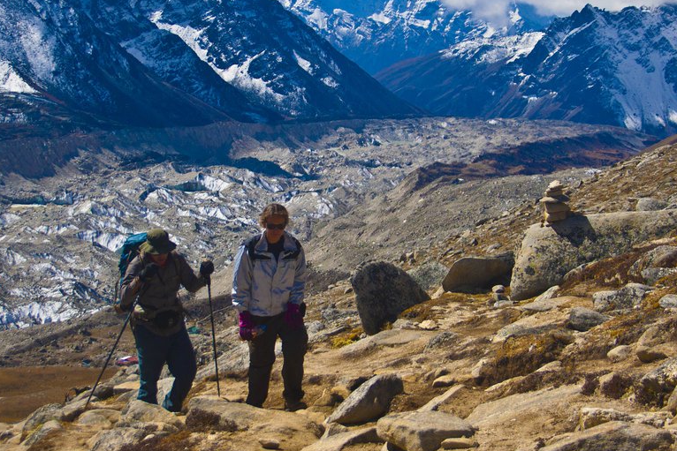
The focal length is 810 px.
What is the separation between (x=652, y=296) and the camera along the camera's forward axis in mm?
11995

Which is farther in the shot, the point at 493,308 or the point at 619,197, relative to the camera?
the point at 619,197

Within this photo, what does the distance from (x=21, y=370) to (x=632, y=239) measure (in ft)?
184

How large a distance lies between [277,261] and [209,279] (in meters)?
2.01

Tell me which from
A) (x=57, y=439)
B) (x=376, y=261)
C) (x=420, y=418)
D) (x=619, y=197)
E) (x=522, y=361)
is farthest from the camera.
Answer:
(x=619, y=197)

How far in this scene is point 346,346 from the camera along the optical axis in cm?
1652

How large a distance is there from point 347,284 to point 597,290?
996 inches

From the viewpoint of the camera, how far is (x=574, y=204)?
30.9 m

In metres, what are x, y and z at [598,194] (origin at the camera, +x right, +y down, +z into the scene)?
(10.30, -1.23, 32.30)

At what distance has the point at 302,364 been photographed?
40.2ft

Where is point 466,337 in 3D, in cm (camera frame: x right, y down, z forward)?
(217, 190, 1393)

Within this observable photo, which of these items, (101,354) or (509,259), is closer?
(509,259)

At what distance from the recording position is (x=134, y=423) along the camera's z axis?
12.2 meters

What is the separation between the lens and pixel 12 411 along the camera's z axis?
40.9 m

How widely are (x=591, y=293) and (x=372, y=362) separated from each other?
419cm

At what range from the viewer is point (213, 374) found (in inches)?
678

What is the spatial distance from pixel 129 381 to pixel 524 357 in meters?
11.6

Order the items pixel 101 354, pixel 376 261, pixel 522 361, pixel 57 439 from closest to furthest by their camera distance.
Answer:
1. pixel 522 361
2. pixel 57 439
3. pixel 376 261
4. pixel 101 354

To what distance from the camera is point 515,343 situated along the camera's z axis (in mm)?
11339

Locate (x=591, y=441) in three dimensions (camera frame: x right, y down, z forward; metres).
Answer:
(2.04, 1.75, 6.67)

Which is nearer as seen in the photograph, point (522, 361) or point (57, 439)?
point (522, 361)

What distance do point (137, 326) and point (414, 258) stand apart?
2464 centimetres

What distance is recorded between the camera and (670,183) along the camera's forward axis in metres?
29.1
